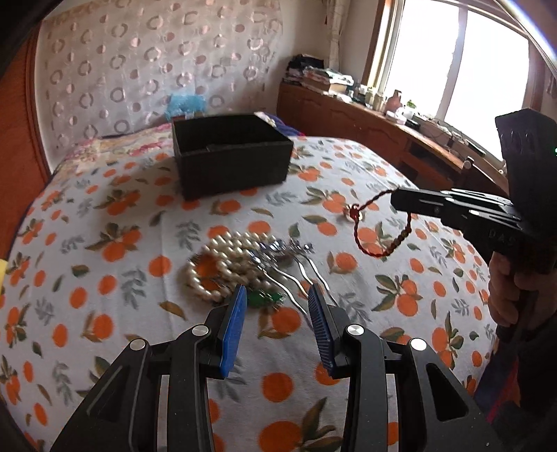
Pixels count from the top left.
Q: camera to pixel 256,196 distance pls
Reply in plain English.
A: It's about 23.9 cm away.
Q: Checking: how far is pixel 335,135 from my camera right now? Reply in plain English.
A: 152.4 cm or so.
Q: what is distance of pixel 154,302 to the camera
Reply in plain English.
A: Pixel 154,302 sits about 13.5 cm away.
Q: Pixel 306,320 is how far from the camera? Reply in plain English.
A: Roughly 14.8 cm from the viewpoint.
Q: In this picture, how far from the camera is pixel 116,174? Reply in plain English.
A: Maybe 23.6 cm.
